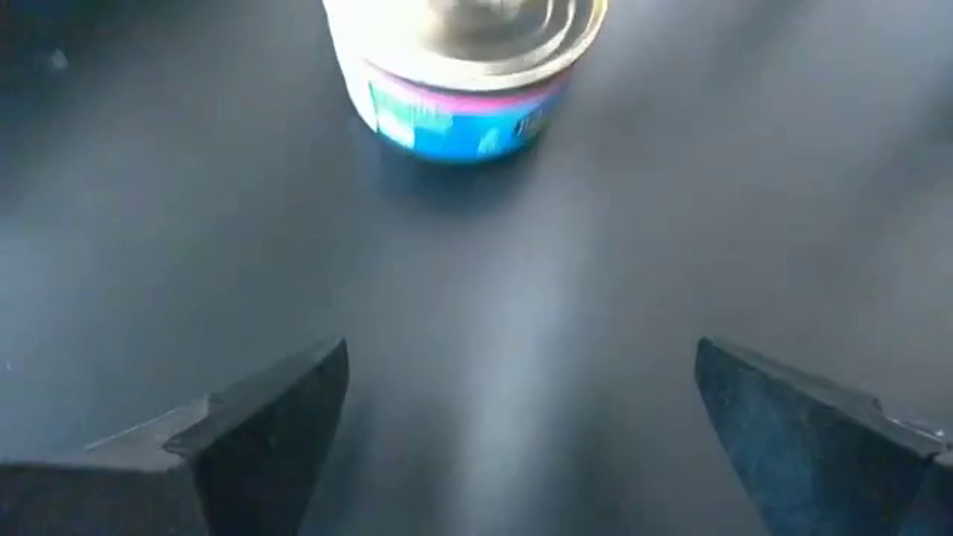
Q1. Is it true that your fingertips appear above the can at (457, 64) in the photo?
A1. No.

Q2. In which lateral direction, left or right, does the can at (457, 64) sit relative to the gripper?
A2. That's left.

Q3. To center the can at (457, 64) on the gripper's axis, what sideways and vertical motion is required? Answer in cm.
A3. Move 1.6 centimeters to the left and 6.4 centimeters up.

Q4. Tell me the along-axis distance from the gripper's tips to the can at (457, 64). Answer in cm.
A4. The can at (457, 64): 4.2 centimeters.

